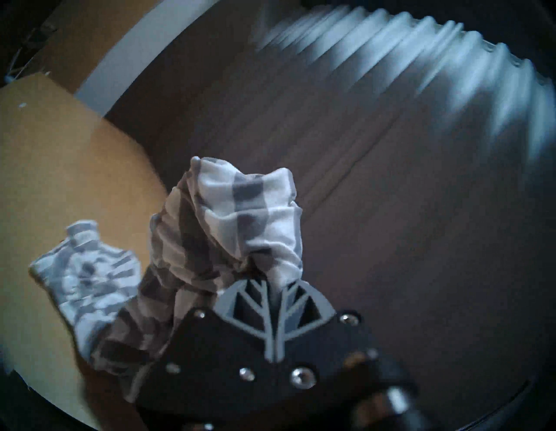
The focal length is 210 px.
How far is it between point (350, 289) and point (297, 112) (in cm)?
105.6

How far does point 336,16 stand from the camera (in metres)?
1.633

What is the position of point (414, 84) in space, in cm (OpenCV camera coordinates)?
(78.0, -72.5, 103.6)

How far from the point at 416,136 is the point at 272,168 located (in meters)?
0.745

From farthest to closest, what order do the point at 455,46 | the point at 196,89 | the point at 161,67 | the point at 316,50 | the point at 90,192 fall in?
the point at 196,89 > the point at 161,67 > the point at 316,50 > the point at 455,46 > the point at 90,192

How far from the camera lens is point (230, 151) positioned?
139.6 cm

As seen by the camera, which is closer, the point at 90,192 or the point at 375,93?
the point at 90,192

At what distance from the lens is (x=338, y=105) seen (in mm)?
1175

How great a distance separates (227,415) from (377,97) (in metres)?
1.385

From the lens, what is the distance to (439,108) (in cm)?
93.6

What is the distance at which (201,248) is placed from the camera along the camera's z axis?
0.121 m

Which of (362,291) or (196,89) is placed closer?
(362,291)

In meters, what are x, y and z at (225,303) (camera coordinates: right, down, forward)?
(-0.020, 0.037, 0.084)

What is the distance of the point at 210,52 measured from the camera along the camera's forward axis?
1.868m

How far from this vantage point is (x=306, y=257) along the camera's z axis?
0.938 metres

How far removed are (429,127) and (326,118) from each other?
531 mm

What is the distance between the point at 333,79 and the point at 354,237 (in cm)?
104.5

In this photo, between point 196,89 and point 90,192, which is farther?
point 196,89

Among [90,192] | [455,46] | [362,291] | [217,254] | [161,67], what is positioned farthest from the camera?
[161,67]

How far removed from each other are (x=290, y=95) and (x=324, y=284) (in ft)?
3.979

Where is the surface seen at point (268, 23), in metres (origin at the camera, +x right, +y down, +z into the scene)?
(-0.071, -2.065, 2.006)

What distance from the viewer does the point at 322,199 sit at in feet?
3.288

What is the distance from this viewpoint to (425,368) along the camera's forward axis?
1.998 ft
